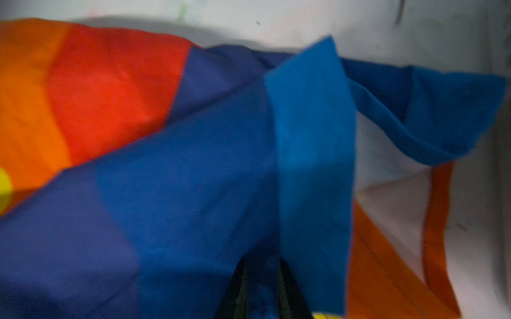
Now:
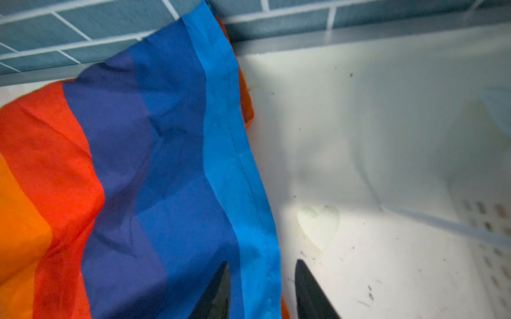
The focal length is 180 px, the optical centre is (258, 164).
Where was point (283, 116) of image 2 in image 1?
out of view
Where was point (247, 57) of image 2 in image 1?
out of view
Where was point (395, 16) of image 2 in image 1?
out of view
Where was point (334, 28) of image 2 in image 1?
out of view
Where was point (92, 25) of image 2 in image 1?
out of view
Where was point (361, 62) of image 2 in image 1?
out of view
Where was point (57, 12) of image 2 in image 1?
out of view
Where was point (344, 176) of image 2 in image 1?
out of view
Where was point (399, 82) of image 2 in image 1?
out of view
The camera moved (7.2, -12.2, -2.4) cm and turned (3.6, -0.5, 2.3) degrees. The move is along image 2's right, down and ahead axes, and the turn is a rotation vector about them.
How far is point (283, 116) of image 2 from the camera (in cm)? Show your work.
Match in image 1: out of view, so can't triangulate
Depth ≈ 16.9 cm
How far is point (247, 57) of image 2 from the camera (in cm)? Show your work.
Match in image 1: out of view, so can't triangulate
Depth ≈ 18.6 cm
